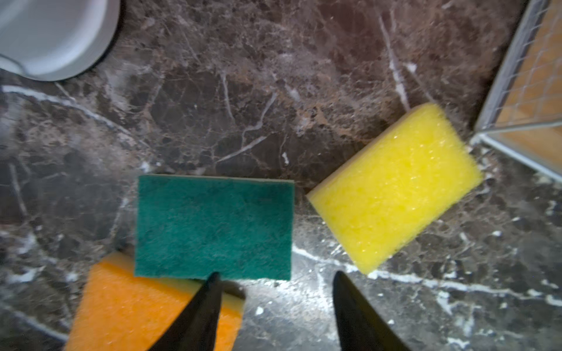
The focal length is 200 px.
### Robot, how far forward along the approach axis is the yellow sponge at (414, 171) from your fingertips, in inches? Digits only.
2.7

### How far is it from the fingertips to the dark green scouring-topped foam sponge at (213, 223), in inches? Digits only.
2.7

### Is the yellow sponge at (414, 171) left or right of the gripper, and by how much, in inches?
right: 4.2

### How should the TCP move vertically in its camera image, up or down, to point straight at the yellow sponge at (414, 171)?
up

